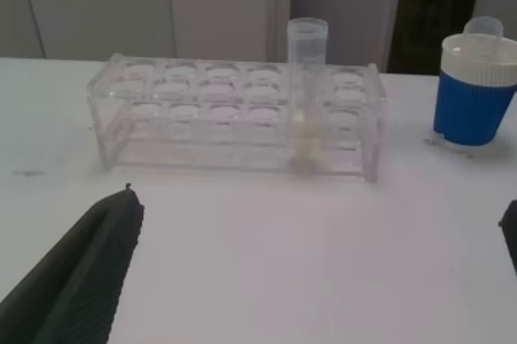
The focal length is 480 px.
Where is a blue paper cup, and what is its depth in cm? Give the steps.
Location: (485, 60)
Endpoints: (476, 145), (489, 35)
Size in the image = sqrt((489 - 476)^2 + (145 - 35)^2) = 111 px
Actual size ≈ 9.8 cm
Distance from the camera = focal length * actual size / size in the image = 480 * 9.8 / 111 = 42.4 cm
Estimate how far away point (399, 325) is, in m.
0.29
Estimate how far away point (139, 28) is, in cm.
134.1
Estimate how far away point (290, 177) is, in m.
0.41
